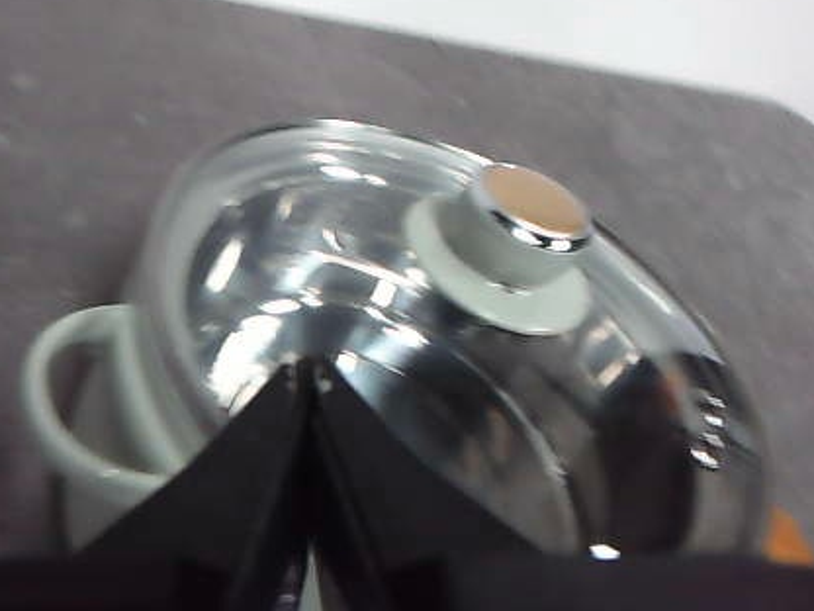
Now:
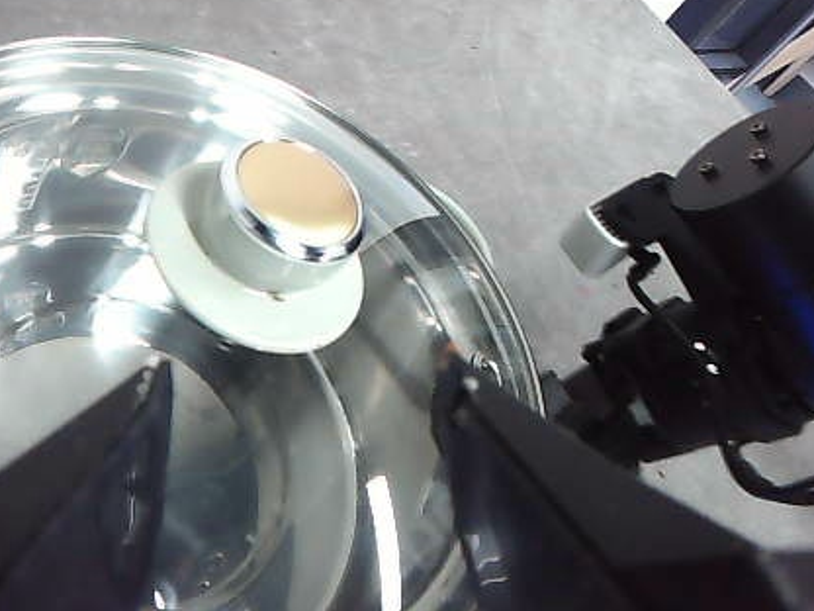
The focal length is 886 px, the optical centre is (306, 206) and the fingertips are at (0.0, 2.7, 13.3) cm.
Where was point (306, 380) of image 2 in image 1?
[513, 427]
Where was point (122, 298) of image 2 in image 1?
[365, 357]
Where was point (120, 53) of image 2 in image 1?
[388, 143]
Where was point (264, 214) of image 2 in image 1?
[505, 212]
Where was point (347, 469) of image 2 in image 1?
[557, 496]
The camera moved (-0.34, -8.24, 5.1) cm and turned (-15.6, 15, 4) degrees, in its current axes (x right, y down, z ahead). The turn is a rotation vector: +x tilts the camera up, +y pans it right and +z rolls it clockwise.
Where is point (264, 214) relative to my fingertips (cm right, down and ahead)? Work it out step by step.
In image 1: (505, 212)
Lens distortion: small
Without the rotation = (505, 212) rotated by (15.6, -15, -4) degrees = (263, -39)
Disparity in y = -39 - 214 = -253 px
Pixels from centre = -39 - 206 = -245 px
Depth = (focal length * move down - pixels from centre * move ahead) / disparity = (886 * (-8.24) - (-245) * 5.1) / (-253) = (-7300.64 - (-1249.5)) / (-253) = -6051.14 / (-253) = 23.9 cm
Right of the camera = (x - centre x) * depth / focal length = (264 - 306) * 23.9 / 886 = -1.1 cm
Down from the camera = (y - centre y) * depth / focal length = (214 - 206) * 23.9 / 886 = 0.2 cm
Offset = (right, down, depth) - fingertips = (-1.1, 0.2, 23.9) - (0.0, 2.7, 13.3) = (-1.1, -2.5, 10.6) cm
Between the fingers? no
